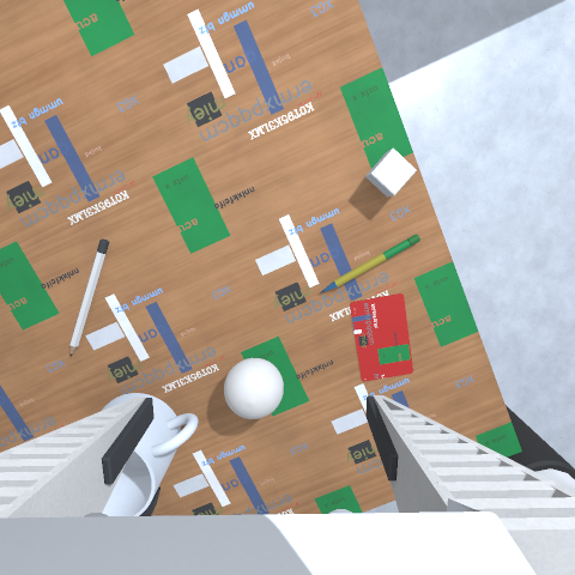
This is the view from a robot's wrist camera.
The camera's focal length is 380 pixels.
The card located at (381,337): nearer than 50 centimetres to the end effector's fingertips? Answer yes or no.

Yes

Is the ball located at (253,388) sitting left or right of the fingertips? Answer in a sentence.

To center on the ball located at (253,388), the arm must translate left.

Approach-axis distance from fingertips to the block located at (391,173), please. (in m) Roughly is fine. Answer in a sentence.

The approach-axis offset between the TCP and the block located at (391,173) is 0.22 metres.

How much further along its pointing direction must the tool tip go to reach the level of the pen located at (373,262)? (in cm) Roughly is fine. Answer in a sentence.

The remaining forward travel before the fingers are even with the pen located at (373,262) is 24 centimetres.

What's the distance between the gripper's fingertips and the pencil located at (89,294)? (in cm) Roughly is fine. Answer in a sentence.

The Euclidean distance from the gripper fingertips to the pencil located at (89,294) is 31 centimetres.

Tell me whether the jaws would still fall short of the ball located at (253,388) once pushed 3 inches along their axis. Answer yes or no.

Yes

